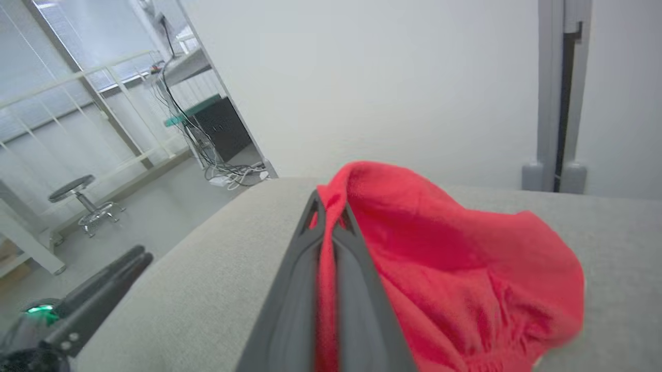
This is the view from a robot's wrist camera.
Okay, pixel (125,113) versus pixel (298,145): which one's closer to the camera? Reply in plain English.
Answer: It's pixel (298,145).
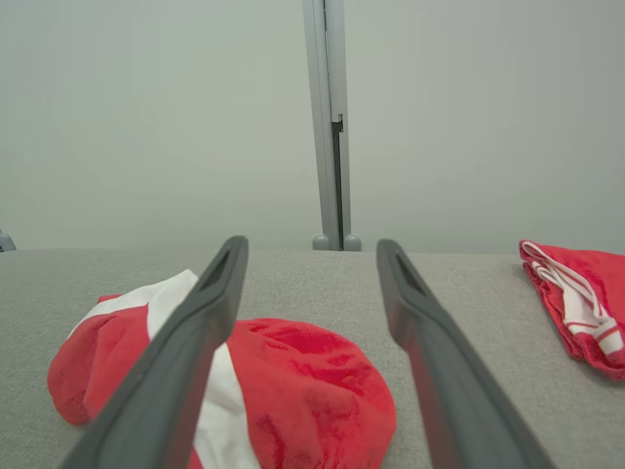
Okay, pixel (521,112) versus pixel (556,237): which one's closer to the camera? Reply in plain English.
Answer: It's pixel (521,112).
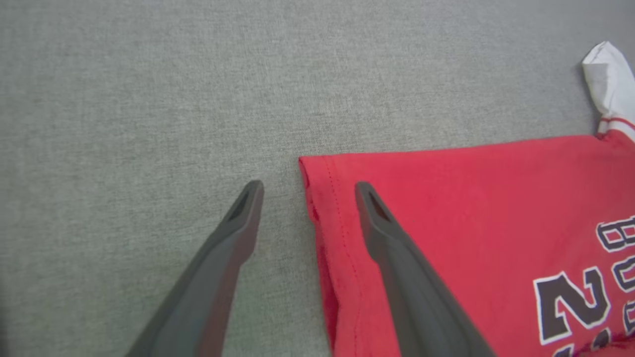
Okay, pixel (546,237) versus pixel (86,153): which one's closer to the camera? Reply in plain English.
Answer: It's pixel (86,153).
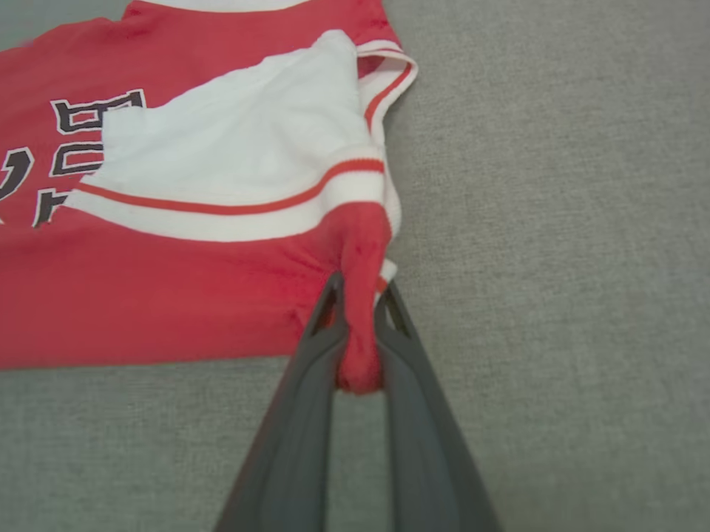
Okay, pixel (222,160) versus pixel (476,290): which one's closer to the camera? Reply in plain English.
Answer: It's pixel (476,290).
